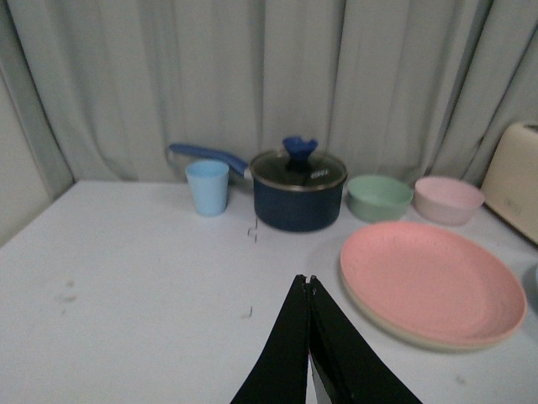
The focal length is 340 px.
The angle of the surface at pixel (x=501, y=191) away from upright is 0°.
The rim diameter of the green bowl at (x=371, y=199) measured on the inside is 11.3 cm.
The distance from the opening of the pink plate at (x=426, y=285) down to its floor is 3.1 cm.
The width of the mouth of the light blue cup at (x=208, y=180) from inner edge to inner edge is 6.9 cm.
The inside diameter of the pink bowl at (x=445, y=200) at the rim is 11.2 cm.
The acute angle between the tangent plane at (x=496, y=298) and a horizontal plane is 37°.
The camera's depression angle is 31°.
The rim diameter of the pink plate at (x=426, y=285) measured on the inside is 21.6 cm.
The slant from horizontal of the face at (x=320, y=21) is 85°.
